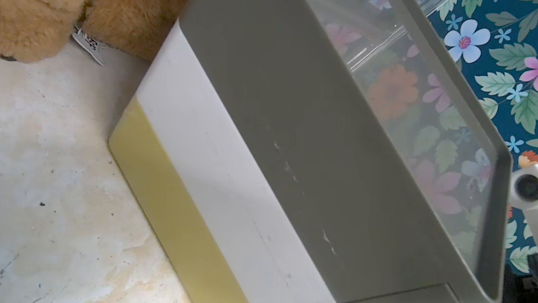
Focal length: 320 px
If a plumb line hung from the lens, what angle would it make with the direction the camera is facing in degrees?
50
